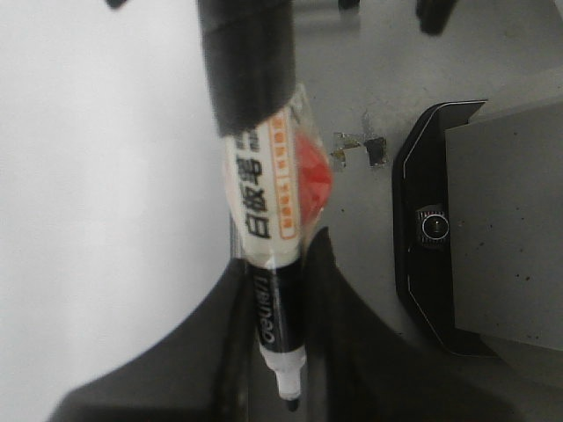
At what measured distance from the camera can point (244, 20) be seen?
8.3cm

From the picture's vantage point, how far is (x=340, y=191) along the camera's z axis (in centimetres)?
106.6

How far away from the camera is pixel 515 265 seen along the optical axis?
2.054ft

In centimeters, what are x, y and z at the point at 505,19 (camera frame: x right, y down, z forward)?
(54.3, -41.8, 105.7)

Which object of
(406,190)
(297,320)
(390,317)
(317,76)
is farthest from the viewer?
(317,76)

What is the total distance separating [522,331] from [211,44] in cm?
66.7

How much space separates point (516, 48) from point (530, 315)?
722mm

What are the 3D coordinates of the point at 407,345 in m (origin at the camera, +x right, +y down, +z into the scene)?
(0.023, 0.028, 0.078)

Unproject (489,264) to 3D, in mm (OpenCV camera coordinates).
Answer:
(331, 116, 693)

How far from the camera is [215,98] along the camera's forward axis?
0.305 ft

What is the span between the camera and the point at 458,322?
812mm

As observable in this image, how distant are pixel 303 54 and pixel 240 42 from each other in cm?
107.7

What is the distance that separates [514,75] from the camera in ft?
3.410

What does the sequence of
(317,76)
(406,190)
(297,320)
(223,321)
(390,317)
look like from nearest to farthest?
1. (223,321)
2. (297,320)
3. (406,190)
4. (390,317)
5. (317,76)

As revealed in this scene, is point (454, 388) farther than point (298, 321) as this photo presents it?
No

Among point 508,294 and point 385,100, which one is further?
point 385,100

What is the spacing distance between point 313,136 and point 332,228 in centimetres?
97.1

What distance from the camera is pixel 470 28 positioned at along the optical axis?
106.6 cm

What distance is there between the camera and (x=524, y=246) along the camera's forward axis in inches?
23.83

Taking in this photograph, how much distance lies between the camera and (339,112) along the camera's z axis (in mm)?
1083

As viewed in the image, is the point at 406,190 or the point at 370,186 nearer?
the point at 406,190

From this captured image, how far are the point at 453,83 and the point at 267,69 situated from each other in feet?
3.550

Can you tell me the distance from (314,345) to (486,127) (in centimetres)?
70.2
